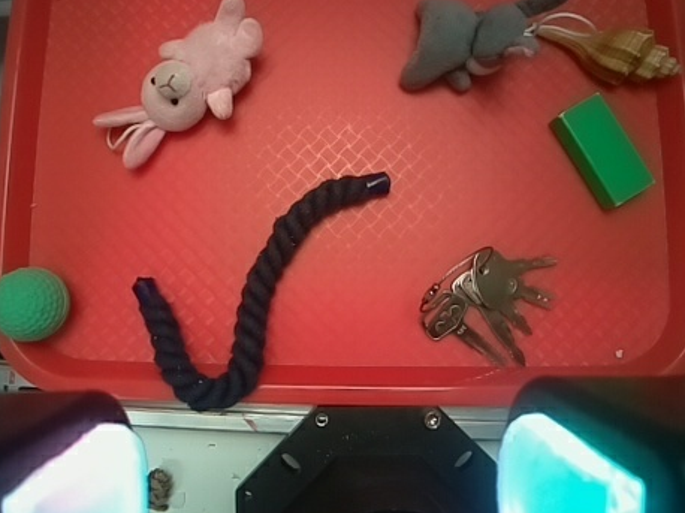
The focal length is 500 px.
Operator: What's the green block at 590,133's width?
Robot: roughly 3.4 centimeters
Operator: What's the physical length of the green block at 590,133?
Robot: 6.3 centimeters, roughly.
